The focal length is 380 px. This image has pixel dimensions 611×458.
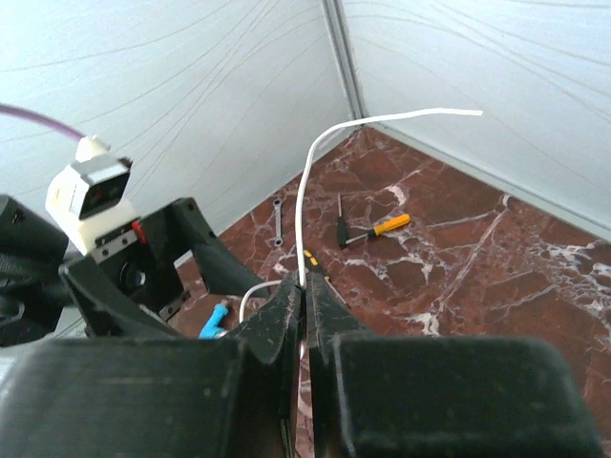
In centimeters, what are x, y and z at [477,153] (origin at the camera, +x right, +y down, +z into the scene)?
(33.5, -15.5, 73.7)

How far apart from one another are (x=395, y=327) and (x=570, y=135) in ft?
1.282

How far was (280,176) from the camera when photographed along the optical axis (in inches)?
37.77

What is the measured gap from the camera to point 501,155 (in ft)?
2.256

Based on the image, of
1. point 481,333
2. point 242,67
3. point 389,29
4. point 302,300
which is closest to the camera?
point 302,300

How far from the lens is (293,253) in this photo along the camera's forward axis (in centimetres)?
76.8

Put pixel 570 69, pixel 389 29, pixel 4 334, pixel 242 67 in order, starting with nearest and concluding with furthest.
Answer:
pixel 4 334
pixel 570 69
pixel 389 29
pixel 242 67

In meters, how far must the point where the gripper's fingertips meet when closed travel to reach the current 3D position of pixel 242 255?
0.677

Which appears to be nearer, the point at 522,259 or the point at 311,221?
the point at 522,259

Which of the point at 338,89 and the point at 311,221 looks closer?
the point at 311,221

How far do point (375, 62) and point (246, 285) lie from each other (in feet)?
2.132

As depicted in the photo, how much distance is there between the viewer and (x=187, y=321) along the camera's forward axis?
74.9 cm

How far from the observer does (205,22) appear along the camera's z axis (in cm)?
67.2

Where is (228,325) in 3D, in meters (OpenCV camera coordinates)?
(-0.151, 0.179, 0.710)

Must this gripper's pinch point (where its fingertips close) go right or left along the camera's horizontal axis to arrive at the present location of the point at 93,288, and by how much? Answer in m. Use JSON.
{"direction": "left", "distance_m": 0.145}

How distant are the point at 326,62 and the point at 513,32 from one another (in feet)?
1.455

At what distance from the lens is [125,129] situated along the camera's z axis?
68.8 cm

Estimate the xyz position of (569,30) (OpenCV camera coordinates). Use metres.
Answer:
(0.320, -0.247, 0.454)

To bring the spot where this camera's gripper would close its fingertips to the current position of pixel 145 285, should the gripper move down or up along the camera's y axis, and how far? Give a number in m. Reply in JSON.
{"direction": "down", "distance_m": 0.030}

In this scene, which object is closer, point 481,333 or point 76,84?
point 481,333

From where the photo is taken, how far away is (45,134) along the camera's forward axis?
0.619m

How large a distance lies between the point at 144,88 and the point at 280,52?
288mm

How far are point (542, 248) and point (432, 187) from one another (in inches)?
9.11

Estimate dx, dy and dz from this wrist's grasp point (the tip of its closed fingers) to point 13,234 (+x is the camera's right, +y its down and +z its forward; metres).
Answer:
(-0.232, -0.016, 0.150)

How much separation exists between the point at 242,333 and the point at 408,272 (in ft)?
2.000

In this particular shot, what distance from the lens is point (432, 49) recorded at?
2.136 feet

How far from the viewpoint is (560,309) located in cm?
54.5
